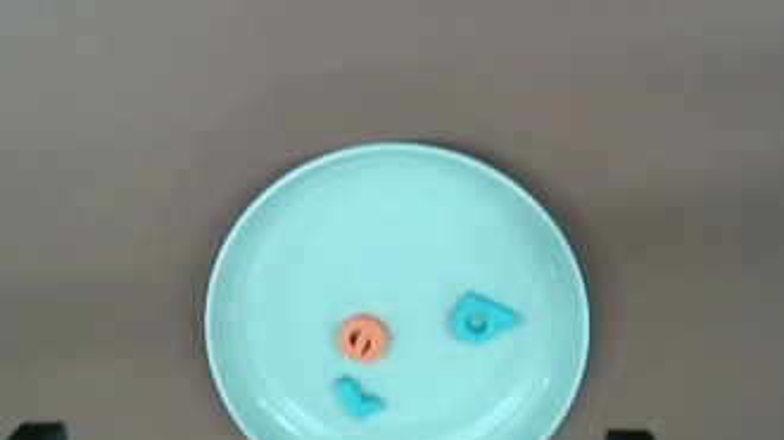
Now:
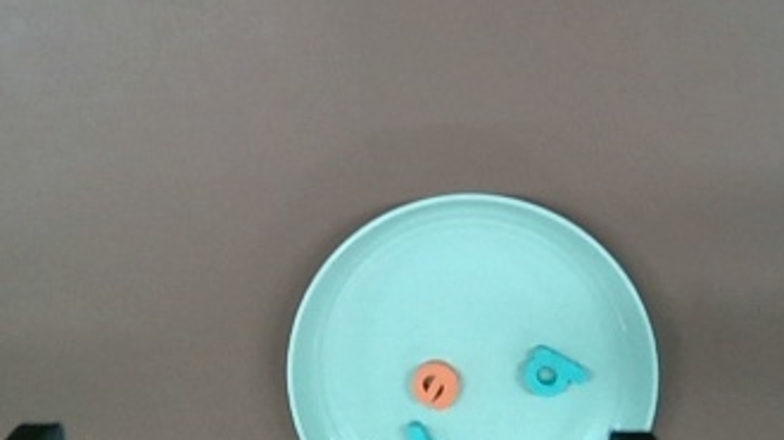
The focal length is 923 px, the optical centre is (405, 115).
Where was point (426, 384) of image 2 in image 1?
[353, 338]
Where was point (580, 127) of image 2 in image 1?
[499, 64]
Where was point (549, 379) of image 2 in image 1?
[479, 326]
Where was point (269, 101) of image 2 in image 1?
[166, 55]
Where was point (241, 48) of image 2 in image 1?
[130, 0]
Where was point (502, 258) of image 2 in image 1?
[423, 206]
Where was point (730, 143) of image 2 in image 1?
[658, 73]
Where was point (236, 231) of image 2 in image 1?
[143, 194]
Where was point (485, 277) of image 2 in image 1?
[407, 226]
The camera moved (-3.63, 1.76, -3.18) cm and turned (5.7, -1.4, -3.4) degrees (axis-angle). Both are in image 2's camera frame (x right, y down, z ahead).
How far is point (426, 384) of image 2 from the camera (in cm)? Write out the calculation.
In image 1: (353, 338)
Lens distortion: small
With the camera's turn undone = (353, 338) rotated by (-5.7, 1.4, 3.4) degrees = (358, 435)
Disparity in x = 358 - 426 = -68 px
Pixels from centre = 358 - 405 = -47 px
Depth = (focal length * move right - pixels from centre * move ahead) / disparity = (923 * (-3.63) - (-47) * (-3.18)) / (-68) = (-3350.49 - 149.46) / (-68) = -3499.95 / (-68) = 51.5 cm
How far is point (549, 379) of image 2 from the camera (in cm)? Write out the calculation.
In image 1: (479, 326)
Lens distortion: small
With the camera's turn undone = (479, 326) rotated by (-5.7, 1.4, 3.4) degrees = (488, 431)
Disparity in x = 488 - 549 = -61 px
Pixels from centre = 488 - 405 = 83 px
Depth = (focal length * move right - pixels from centre * move ahead) / disparity = (923 * (-3.63) - 83 * (-3.18)) / (-61) = (-3350.49 - (-263.94)) / (-61) = -3086.55 / (-61) = 50.6 cm
